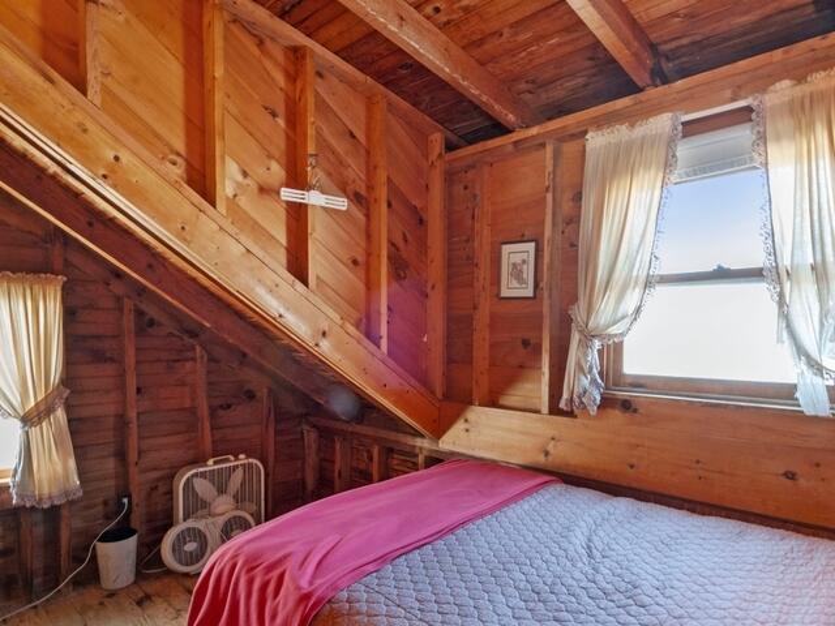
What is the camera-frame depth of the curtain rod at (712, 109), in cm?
204.5
